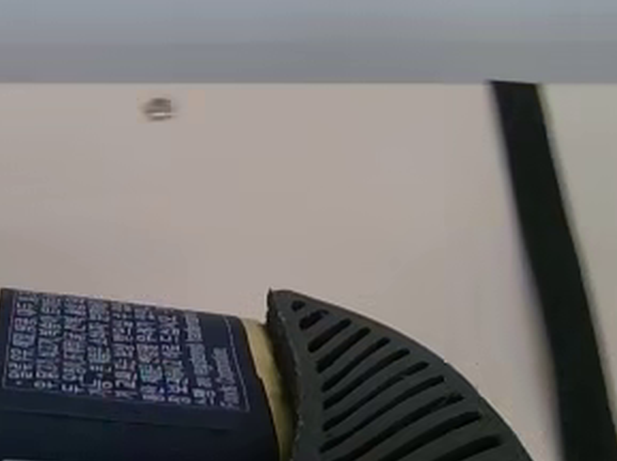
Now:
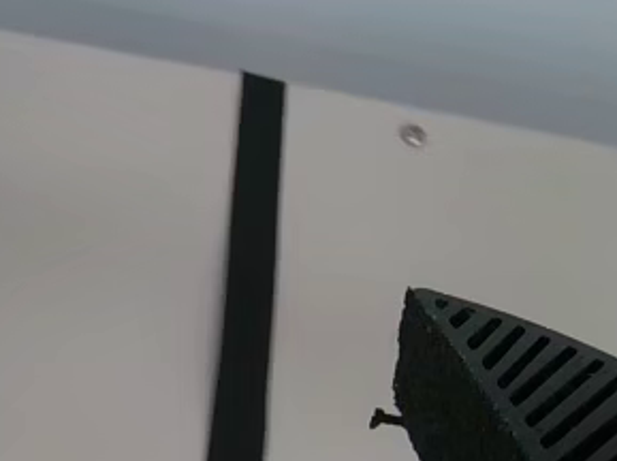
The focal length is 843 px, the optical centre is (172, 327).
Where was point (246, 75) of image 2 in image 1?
[496, 84]
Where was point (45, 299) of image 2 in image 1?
hidden
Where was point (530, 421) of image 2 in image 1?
on the gripper
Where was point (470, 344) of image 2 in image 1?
on the gripper
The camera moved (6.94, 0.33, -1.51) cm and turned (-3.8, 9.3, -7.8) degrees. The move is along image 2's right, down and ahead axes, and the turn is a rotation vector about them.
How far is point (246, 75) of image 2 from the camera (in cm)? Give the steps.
Same point in image 1: (496, 84)
Lens distortion: small
Without the rotation = (496, 84) rotated by (3.8, -9.3, 7.8) degrees = (384, 72)
Disparity in x = 384 - 246 = 138 px
Pixels from centre = 384 - 172 = 212 px
Depth = (focal length · move right - pixels from centre · move ahead) / disparity = (843 · 6.94 - 212 · (-1.51)) / 138 = (5850.42 - (-320.12)) / 138 = 6170.54 / 138 = 44.7 cm
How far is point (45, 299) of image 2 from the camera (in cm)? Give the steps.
Same point in image 1: hidden, so can't triangulate
Depth by eye ≈ 37.1 cm
